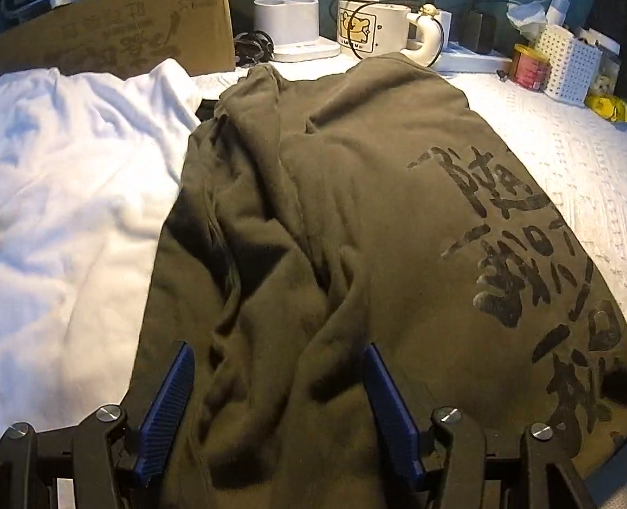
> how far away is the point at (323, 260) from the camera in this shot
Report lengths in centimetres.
Seen from the camera, the point at (323, 260) lies at a depth of 14.0 cm.
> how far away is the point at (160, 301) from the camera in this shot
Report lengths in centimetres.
Seen from the camera, the point at (160, 301) lies at a depth of 12.4 cm.
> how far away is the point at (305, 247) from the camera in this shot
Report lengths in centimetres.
Seen from the camera, the point at (305, 247) lies at a depth of 14.3 cm.
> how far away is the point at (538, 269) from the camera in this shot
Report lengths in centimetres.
Seen from the camera, the point at (538, 269) lies at a depth of 15.0 cm.
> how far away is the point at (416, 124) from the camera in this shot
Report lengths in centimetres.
Seen from the camera, the point at (416, 124) lies at a depth of 22.5 cm.
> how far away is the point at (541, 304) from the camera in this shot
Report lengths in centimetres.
Seen from the camera, the point at (541, 304) lies at a depth of 13.6 cm.
